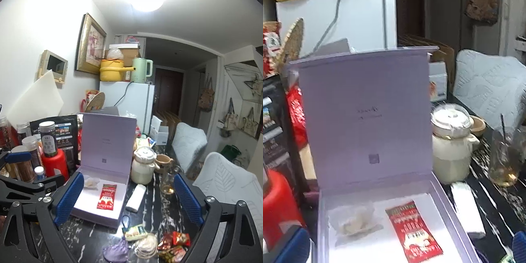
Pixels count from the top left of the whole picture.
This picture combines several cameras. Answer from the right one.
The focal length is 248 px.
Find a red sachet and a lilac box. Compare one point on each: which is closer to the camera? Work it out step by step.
Red sachet: at (413, 236), depth ≈ 39.9 cm
Lilac box: at (462, 239), depth ≈ 35.7 cm
Depths: 35.7 < 39.9
Closer: lilac box
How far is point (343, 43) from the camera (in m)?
0.55
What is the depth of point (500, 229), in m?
0.42
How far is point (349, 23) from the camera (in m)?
0.90
